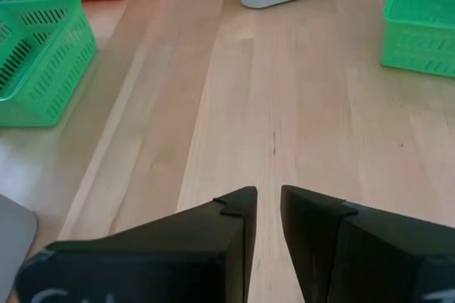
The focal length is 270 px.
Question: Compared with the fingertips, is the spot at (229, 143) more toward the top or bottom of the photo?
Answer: top

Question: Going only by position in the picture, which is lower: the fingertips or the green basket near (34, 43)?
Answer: the fingertips

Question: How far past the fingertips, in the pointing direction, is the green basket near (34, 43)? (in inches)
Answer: ~11.1 in

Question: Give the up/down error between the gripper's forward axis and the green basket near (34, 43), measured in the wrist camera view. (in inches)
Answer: up 2.8 in

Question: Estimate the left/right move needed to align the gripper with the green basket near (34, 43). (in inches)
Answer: left 11.1 in

